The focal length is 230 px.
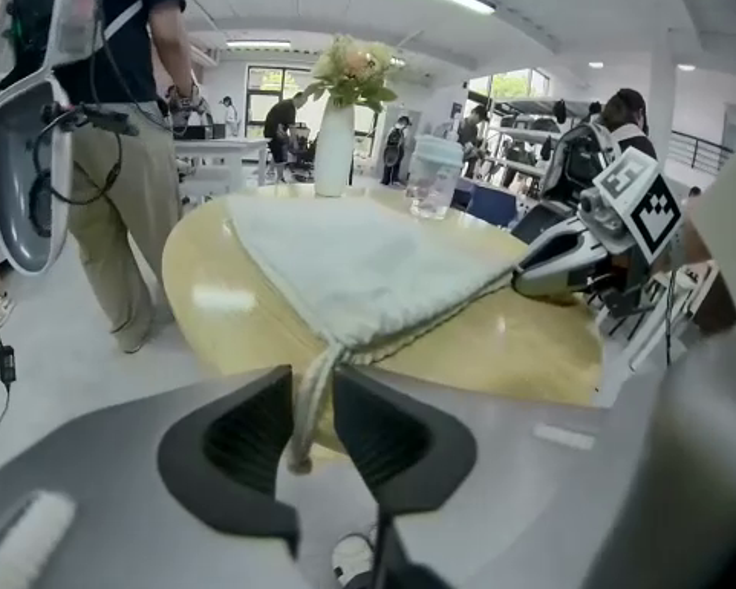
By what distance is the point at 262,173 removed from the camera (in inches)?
54.43

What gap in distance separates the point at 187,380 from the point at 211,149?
0.97 m

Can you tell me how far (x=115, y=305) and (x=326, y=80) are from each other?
96.2cm

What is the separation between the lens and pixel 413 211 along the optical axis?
0.43 metres

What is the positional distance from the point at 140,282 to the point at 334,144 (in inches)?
33.21

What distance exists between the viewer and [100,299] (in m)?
0.48

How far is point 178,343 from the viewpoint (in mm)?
766

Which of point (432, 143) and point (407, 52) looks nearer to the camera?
point (432, 143)

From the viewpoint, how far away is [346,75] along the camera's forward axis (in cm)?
27.9

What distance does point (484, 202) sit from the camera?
229.8 centimetres

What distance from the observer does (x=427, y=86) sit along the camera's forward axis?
4.21 metres

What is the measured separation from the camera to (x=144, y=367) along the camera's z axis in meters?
0.63

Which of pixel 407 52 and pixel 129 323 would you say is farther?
pixel 407 52

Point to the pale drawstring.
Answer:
(312, 401)

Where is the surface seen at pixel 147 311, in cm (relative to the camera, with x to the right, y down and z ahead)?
(-86.0, 10.8, 66.5)

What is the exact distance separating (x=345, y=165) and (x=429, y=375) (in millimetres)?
404

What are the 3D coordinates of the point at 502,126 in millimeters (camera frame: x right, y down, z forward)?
(2111, -2308, 2720)

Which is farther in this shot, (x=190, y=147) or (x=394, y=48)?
(x=394, y=48)

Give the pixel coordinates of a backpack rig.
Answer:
(31, 13)

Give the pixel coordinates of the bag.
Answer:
(352, 265)
